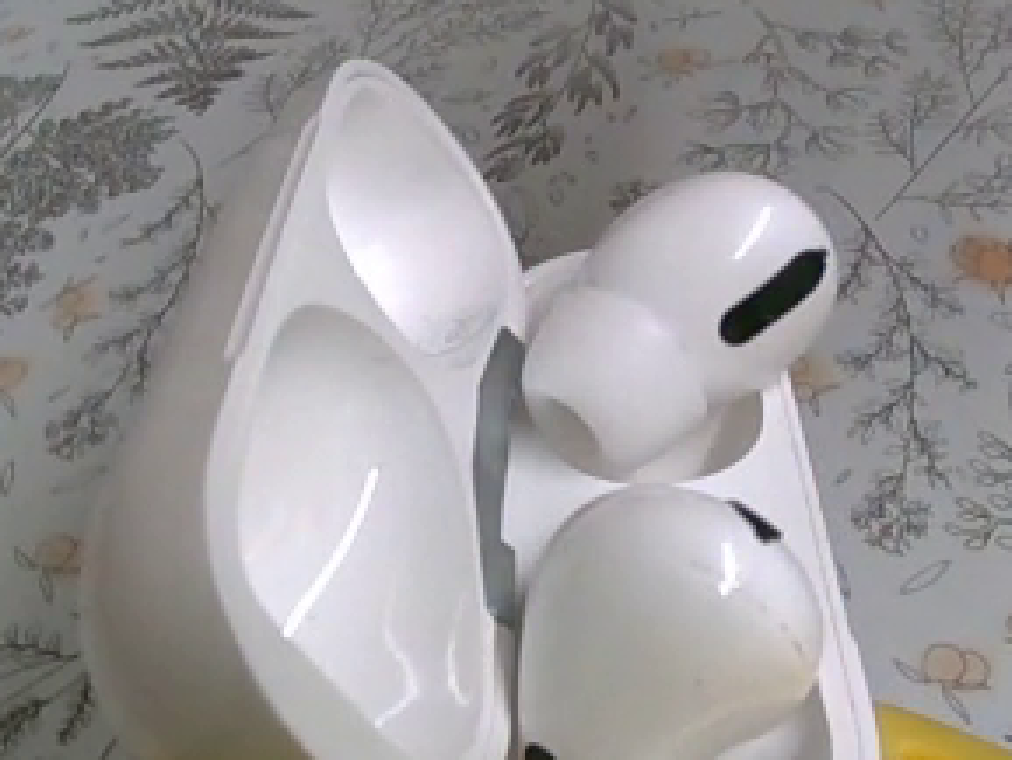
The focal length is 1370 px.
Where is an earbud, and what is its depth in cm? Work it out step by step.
Location: (674, 628)
Endpoints: (520, 675), (817, 675)
Apparent size = 817 − 520 = 297 px
Actual size ≈ 1.5 cm
Distance from the camera = focal length × actual size / apparent size = 1370 × 1.5 / 297 = 6.9 cm
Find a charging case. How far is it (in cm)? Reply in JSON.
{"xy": [330, 509], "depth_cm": 6.7}
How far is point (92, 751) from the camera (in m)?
0.278
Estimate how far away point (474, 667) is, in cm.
6.8
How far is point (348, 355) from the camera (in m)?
0.076
